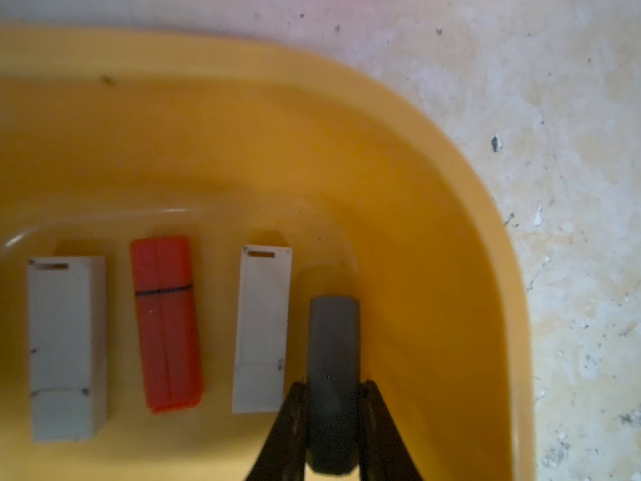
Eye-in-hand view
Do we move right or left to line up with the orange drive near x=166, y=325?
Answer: Left
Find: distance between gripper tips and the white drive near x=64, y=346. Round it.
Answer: 9 centimetres
